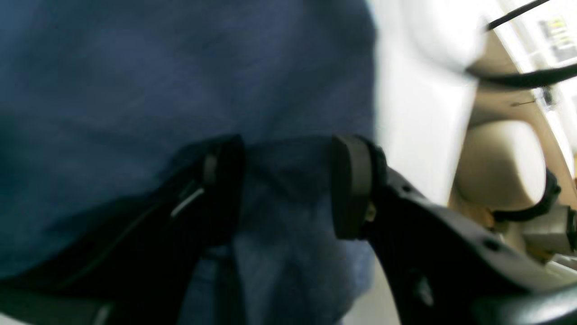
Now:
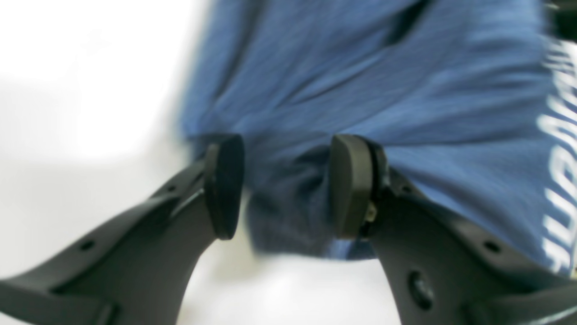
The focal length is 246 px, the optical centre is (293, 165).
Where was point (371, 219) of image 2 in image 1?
on the gripper
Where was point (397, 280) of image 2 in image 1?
on the gripper
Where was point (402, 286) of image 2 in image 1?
on the gripper
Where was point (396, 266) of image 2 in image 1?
on the gripper
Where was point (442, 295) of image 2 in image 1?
on the gripper
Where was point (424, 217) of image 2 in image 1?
on the gripper
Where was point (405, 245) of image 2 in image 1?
on the gripper
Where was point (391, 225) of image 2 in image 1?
on the gripper
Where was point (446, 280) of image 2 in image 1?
on the gripper
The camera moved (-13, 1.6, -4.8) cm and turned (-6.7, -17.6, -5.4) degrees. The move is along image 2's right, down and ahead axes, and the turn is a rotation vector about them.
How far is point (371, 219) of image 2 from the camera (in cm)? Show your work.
Match in image 1: it moves with the camera, so can't triangulate
Estimated depth ≈ 8.9 cm
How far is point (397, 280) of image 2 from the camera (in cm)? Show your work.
Match in image 1: it moves with the camera, so can't triangulate
Estimated depth ≈ 7.9 cm
